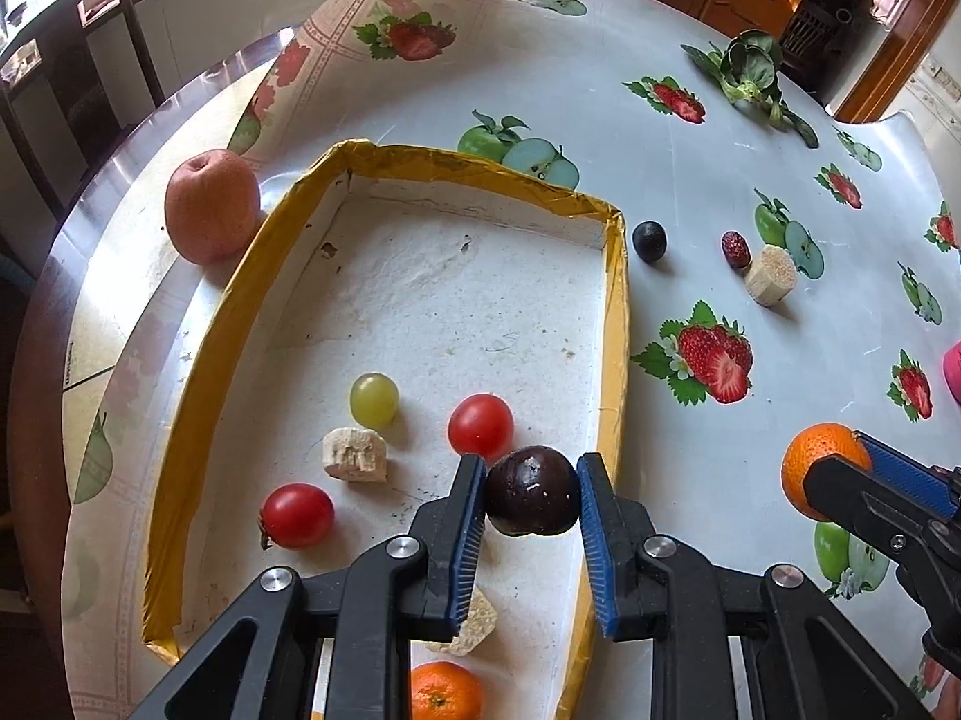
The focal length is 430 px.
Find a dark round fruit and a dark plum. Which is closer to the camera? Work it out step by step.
Dark round fruit: pixel (649, 241), depth ~ 27.0 cm
Dark plum: pixel (533, 490), depth ~ 10.7 cm
Comparison: 10.7 < 27.0
Closer to the camera: dark plum
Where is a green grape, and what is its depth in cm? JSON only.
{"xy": [373, 398], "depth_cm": 18.6}
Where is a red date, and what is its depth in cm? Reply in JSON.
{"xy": [734, 248], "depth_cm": 28.9}
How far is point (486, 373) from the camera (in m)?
0.22
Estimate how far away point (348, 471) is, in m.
0.17
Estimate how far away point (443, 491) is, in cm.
19.2
